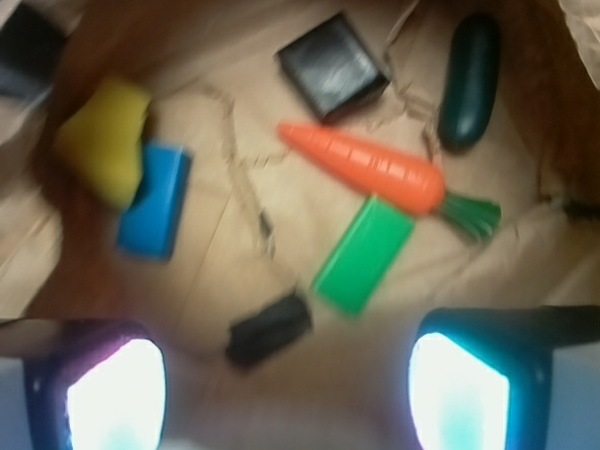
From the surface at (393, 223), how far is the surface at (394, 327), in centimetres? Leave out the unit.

6

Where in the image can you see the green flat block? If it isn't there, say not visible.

(364, 256)

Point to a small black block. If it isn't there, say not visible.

(268, 329)

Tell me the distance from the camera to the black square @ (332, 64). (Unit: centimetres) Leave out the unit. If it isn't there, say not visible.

18

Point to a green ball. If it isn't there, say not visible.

not visible

